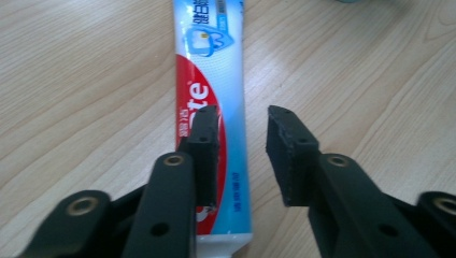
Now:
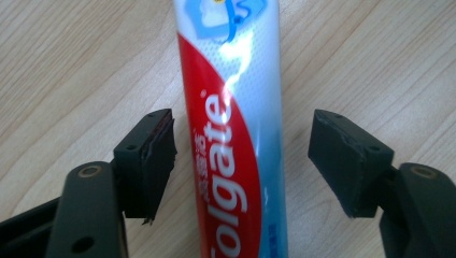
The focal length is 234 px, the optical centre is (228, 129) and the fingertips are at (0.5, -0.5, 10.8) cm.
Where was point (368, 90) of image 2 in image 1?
[309, 107]
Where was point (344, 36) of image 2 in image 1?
[288, 73]
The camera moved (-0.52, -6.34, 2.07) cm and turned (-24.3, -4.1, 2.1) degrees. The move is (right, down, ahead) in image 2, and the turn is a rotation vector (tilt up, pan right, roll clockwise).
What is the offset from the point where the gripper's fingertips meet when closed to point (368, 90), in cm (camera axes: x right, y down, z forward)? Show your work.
In image 1: (309, 107)
Lens distortion: small
Without the rotation = (309, 107) rotated by (24.3, 4.1, -2.1) degrees = (339, -11)
Shift in y = -11 − 90 = -101 px
Pixels from centre = -11 − 129 = -140 px
Depth = (focal length × move down − pixels from centre × move ahead) ÷ shift = (234 × (-6.34) − (-140) × 2.07) ÷ (-101) = (-1483.56 − (-289.8)) ÷ (-101) = -1193.76 ÷ (-101) = 11.8 cm
Right of the camera = (x − centre x) × depth ÷ focal length = (368 − 228) × 11.8 ÷ 234 = 7.1 cm
Down from the camera = (y − centre y) × depth ÷ focal length = (90 − 129) × 11.8 ÷ 234 = -2.0 cm
Offset = (right, down, depth) − fingertips = (7.1, -2.0, 11.8) − (0.5, -0.5, 10.8) = (6.6, -1.5, 1.0) cm
If I closed now, would that point be between the fingertips? no
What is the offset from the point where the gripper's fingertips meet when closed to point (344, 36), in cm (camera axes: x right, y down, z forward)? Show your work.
In image 1: (288, 73)
Lens distortion: small
Without the rotation = (288, 73) rotated by (24.3, 4.1, -2.1) degrees = (318, -59)
Shift in y = -59 − 36 = -95 px
Pixels from centre = -59 − 129 = -188 px
Depth = (focal length × move down − pixels from centre × move ahead) ÷ shift = (234 × (-6.34) − (-188) × 2.07) ÷ (-95) = (-1483.56 − (-389.16)) ÷ (-95) = -1094.4 ÷ (-95) = 11.5 cm
Right of the camera = (x − centre x) × depth ÷ focal length = (344 − 228) × 11.5 ÷ 234 = 5.7 cm
Down from the camera = (y − centre y) × depth ÷ focal length = (36 − 129) × 11.5 ÷ 234 = -4.6 cm
Offset = (right, down, depth) − fingertips = (5.7, -4.6, 11.5) − (0.5, -0.5, 10.8) = (5.2, -4.1, 0.7) cm
If I closed now, would that point be between the fingertips? no
